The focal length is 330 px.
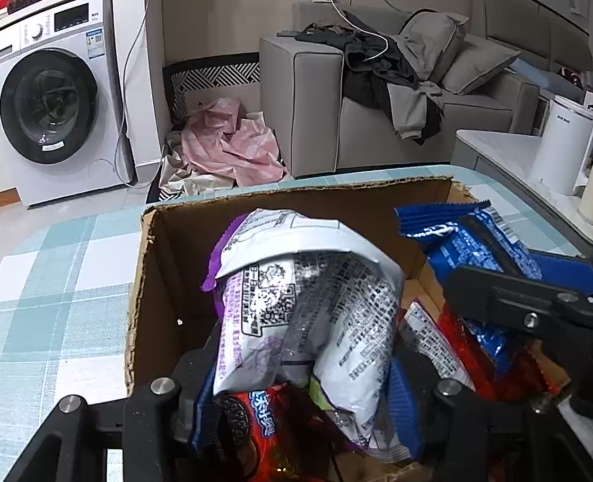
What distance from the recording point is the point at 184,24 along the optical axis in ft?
5.29

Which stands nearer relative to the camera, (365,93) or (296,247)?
(296,247)

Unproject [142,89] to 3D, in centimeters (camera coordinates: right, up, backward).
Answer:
(-73.5, 71.4, -130.7)

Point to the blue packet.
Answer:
(468, 240)

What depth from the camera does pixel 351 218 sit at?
233 mm

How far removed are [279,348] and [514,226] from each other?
0.47 m

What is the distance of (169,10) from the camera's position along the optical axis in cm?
153.2

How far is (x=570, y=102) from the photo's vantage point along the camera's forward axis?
61.5cm

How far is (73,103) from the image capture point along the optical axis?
1227mm

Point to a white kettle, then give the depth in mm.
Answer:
(565, 145), 653 mm

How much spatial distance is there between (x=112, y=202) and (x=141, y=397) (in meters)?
1.65

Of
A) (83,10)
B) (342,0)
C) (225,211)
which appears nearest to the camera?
(225,211)

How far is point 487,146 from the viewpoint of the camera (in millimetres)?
957

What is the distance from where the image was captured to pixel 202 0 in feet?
5.06

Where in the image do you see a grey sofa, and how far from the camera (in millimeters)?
[364,138], 1316 millimeters

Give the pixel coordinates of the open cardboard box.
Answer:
[155,278]

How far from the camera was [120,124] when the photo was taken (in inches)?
53.74

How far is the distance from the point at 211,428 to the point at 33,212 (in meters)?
2.03

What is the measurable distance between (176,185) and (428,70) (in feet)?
4.43

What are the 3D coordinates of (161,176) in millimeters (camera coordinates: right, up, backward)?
(-635, 299, -1426)

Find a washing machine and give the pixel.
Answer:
(49, 108)

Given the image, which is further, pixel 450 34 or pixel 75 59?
pixel 450 34
